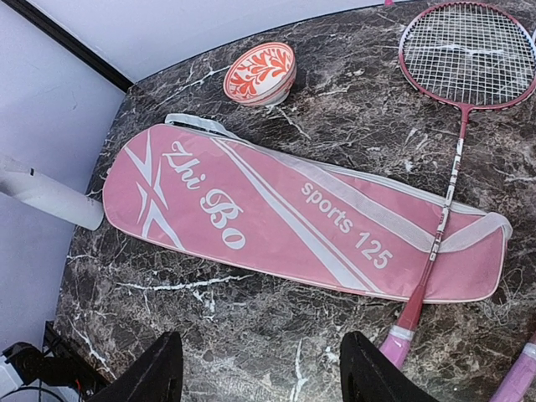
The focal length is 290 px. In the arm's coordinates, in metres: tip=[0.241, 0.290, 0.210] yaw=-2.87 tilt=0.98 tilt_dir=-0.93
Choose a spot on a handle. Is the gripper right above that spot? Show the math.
Handle: at (395, 347)
Where the gripper would land: (356, 330)
Error right in the image ≈ 0.038 m
Error up in the image ≈ -0.019 m
Image right, in the arm's axes = (cos(yaw), sin(yaw)) = (cos(-2.87), sin(-2.87)) = (-0.963, -0.268)
Image up, in the arm's axes = (-sin(yaw), cos(yaw)) = (0.268, -0.963)
Move = error right × image right + error up × image up = 0.038 × (-0.963, -0.268) + (-0.019) × (0.268, -0.963) = (-0.042, 0.008) m
Goal = tip + move = (0.241, 0.290) + (-0.042, 0.008) = (0.199, 0.298) m
Length of the move = √((-0.042)² + 0.008²) = 0.043 m
Lined up (within 0.02 m)? 0.043 ≥ 0.02, so no
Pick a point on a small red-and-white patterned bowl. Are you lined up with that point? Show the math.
Small red-and-white patterned bowl: at (260, 79)
Where the gripper would land: (356, 330)
Error right in the image ≈ -0.095 m
Error up in the image ≈ 0.363 m
Image right, in the arm's axes = (cos(yaw), sin(yaw)) = (cos(-2.87), sin(-2.87)) = (-0.963, -0.268)
Image up, in the arm's axes = (-sin(yaw), cos(yaw)) = (0.268, -0.963)
Move = error right × image right + error up × image up = -0.095 × (-0.963, -0.268) + 0.363 × (0.268, -0.963) = (0.189, -0.324) m
Goal = tip + move = (0.241, 0.290) + (0.189, -0.324) = (0.430, -0.034) m
Length of the move = √(0.189² + (-0.324)²) = 0.375 m
Lined up (within 0.02 m)? 0.375 ≥ 0.02, so no
